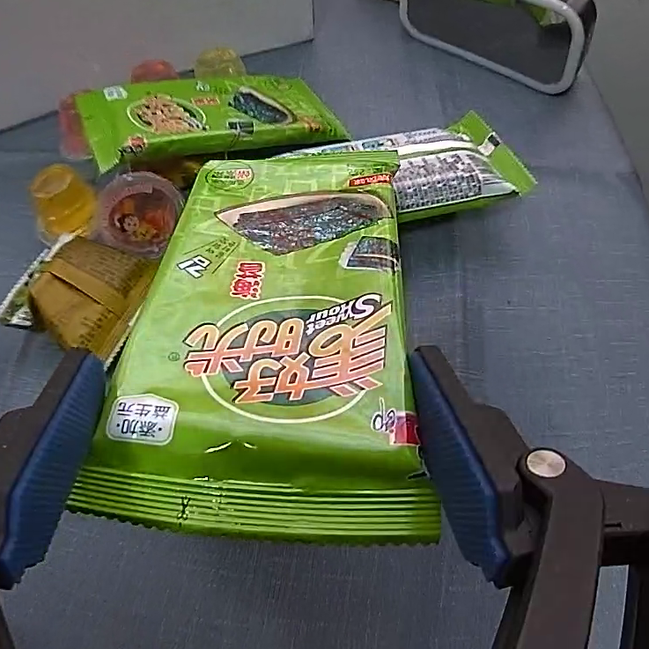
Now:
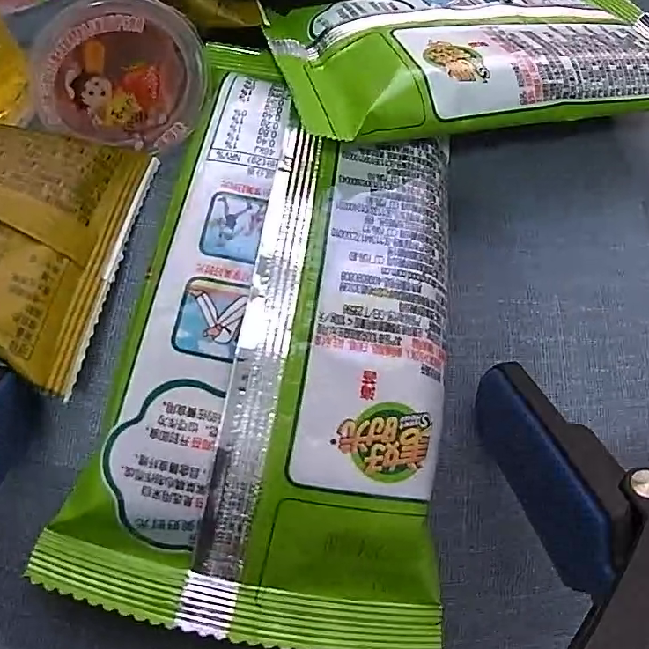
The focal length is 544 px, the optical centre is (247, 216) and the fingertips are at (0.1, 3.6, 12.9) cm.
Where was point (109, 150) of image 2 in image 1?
[141, 257]
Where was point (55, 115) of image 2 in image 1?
[111, 236]
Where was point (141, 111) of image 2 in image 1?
[156, 232]
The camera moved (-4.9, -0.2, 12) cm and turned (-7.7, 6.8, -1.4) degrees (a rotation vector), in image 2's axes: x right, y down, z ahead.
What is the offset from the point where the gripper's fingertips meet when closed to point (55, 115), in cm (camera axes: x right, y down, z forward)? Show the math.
Same point in image 1: (111, 236)
Lens distortion: too large to triangulate
Depth by eye ~ 13.6 cm
Right of the camera ~ -5.1 cm
Down from the camera ~ -2.7 cm
Offset = (right, down, depth) - fingertips = (-5.1, -2.7, 13.6) - (0.1, 3.6, 12.9) = (-5.2, -6.3, 0.7) cm
Would closing now pinch that exact spot? no
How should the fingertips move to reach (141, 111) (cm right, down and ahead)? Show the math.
Same point in image 1: (156, 232)
Lens distortion: small
Without the rotation = (156, 232) rotated by (7.7, -6.8, 1.4) degrees = (88, 155)
Disparity in x = 88 - 141 = -53 px
Pixels from centre = 88 - 247 = -159 px
Depth = (focal length * move right - pixels from centre * move ahead) / disparity = (544 * (-4.9) - (-159) * 12) / (-53) = (-2665.6 - (-1908)) / (-53) = -757.6 / (-53) = 14.3 cm
Right of the camera = (x - centre x) * depth / focal length = (141 - 247) * 14.3 / 544 = -2.8 cm
Down from the camera = (y - centre y) * depth / focal length = (111 - 216) * 14.3 / 544 = -2.8 cm
Offset = (right, down, depth) - fingertips = (-2.8, -2.8, 14.3) - (0.1, 3.6, 12.9) = (-2.9, -6.4, 1.4) cm
Would closing now pinch that exact spot? no
